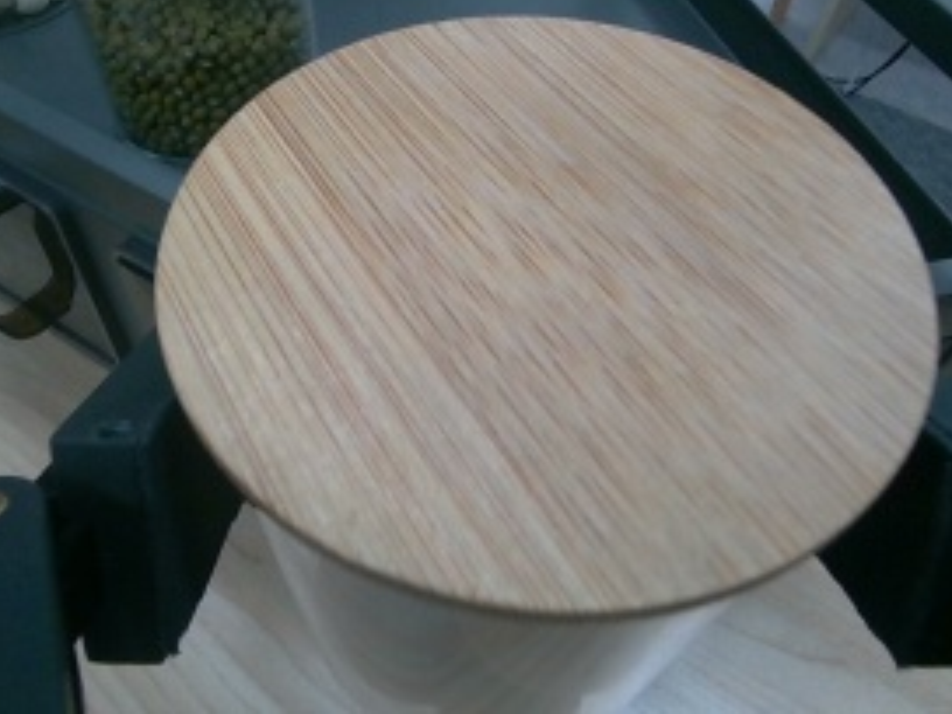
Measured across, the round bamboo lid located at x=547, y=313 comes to 6.7 cm.
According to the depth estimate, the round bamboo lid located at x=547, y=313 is 6.6 cm from the camera.
